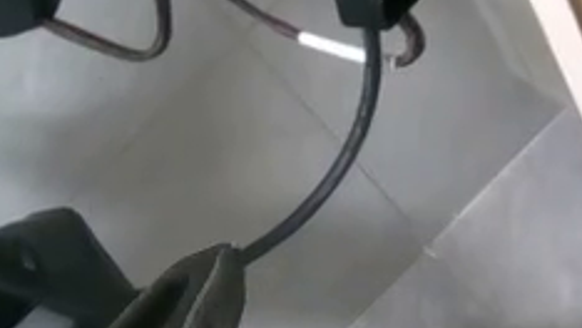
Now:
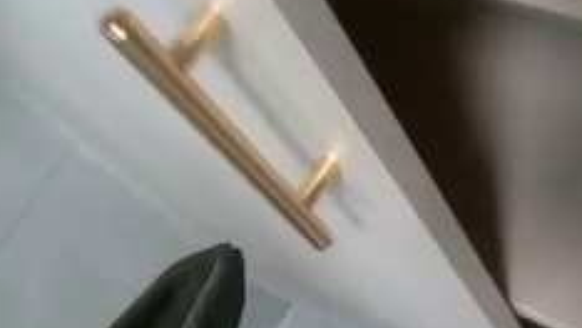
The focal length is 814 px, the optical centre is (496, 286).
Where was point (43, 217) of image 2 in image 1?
out of view
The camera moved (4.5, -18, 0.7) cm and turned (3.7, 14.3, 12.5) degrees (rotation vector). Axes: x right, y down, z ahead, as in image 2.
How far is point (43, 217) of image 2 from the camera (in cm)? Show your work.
Same point in image 1: out of view, so can't triangulate
Depth by eye ≈ 67.2 cm
